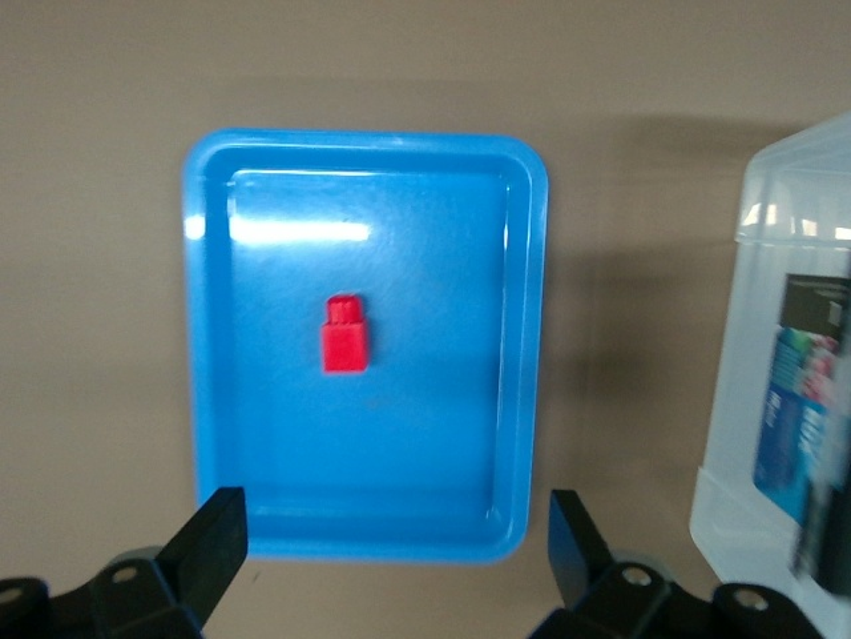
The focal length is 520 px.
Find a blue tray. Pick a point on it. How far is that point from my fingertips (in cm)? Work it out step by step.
Where the fingertips would meet: pixel (397, 520), depth ≈ 16.4 cm
Blue tray: pixel (440, 400), depth ≈ 42.3 cm
Ahead = object depth - fingertip depth = 42.3 - 16.4 = 25.9 cm
Right of the fingertips ≈ 1.9 cm
Down from the fingertips ≈ -0.1 cm
Total distance = √(ahead² + right² + down²) = √(25.9² + 1.9² + (-0.1)²) = 26.0 cm
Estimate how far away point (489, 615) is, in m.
0.46
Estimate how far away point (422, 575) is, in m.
0.45
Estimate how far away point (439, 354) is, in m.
0.42
